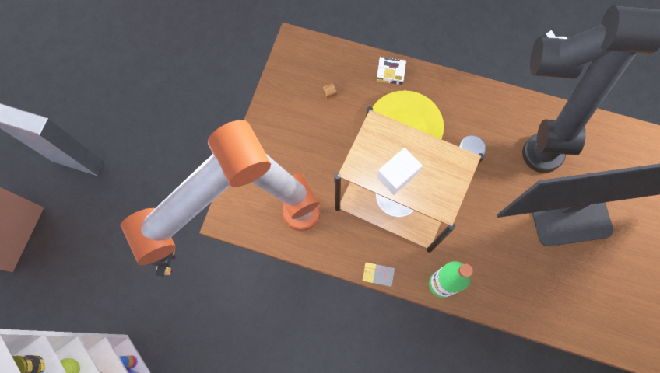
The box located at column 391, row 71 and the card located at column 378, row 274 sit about 0.6 m from each other.
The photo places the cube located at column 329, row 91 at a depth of 1.7 m.
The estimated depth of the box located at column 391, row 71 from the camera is 1.7 m.
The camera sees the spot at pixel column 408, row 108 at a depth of 1.7 m.
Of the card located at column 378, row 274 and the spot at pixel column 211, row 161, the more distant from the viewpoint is the card located at column 378, row 274.
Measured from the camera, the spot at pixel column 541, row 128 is 1.5 m away.
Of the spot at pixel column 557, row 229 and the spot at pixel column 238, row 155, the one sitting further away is the spot at pixel column 557, row 229.
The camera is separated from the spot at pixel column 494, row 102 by 1.7 m.
